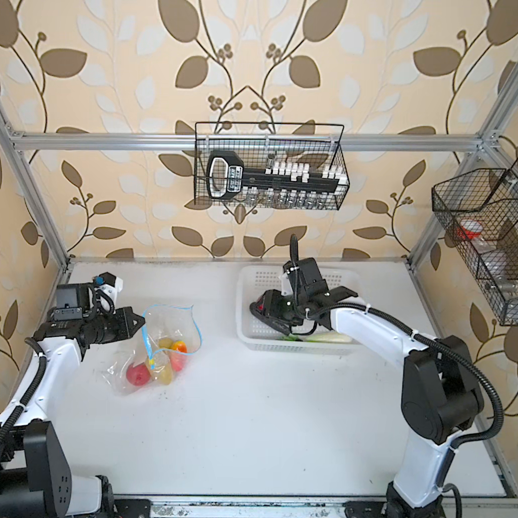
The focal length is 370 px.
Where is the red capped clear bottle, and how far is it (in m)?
(470, 229), 0.821 m
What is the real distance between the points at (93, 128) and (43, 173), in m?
0.21
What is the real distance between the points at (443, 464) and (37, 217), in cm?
115.7
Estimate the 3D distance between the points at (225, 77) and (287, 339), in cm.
63.7
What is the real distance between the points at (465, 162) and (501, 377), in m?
0.56
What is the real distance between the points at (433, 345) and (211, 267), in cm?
77.8
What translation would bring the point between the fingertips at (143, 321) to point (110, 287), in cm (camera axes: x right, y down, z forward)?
-5.3, -7.7, -7.8
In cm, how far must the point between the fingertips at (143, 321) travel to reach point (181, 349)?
13.9
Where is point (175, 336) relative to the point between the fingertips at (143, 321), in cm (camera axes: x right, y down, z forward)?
6.0, 5.0, 13.3
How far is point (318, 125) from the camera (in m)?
0.91
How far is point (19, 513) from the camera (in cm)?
42.7
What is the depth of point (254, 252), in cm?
124.1
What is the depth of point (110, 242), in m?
1.21
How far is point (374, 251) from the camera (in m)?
1.23
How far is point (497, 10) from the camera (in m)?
0.74
